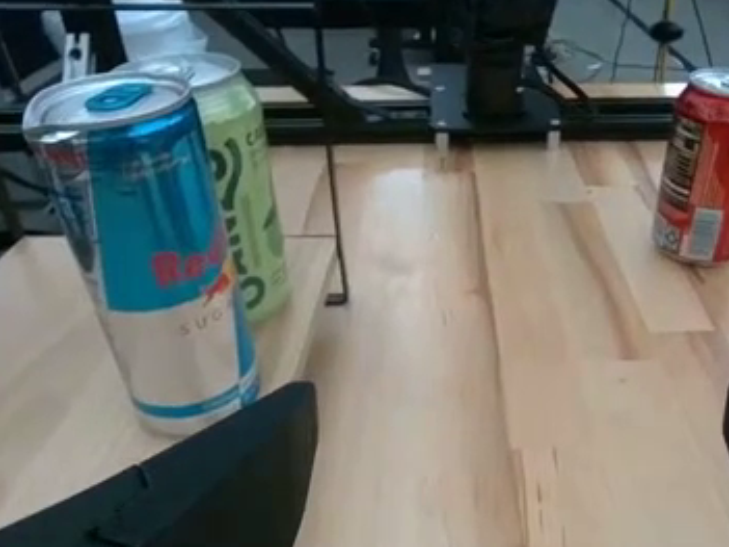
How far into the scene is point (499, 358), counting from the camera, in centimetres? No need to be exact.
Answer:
38 cm
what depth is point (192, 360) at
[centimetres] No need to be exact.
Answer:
27 cm
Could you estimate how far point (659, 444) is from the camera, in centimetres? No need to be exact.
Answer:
31 cm
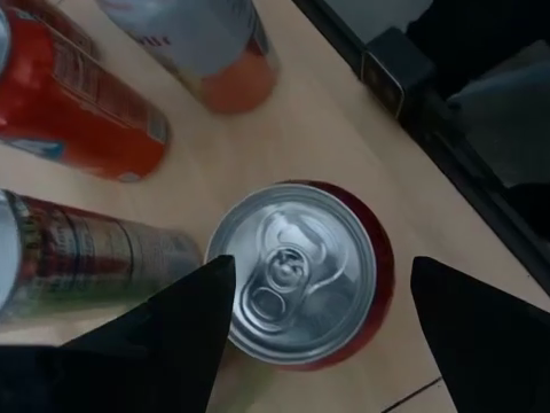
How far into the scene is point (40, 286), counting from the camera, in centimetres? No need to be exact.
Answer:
13 cm
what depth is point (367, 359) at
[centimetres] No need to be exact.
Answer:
22 cm
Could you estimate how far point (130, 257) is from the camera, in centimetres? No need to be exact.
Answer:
18 cm
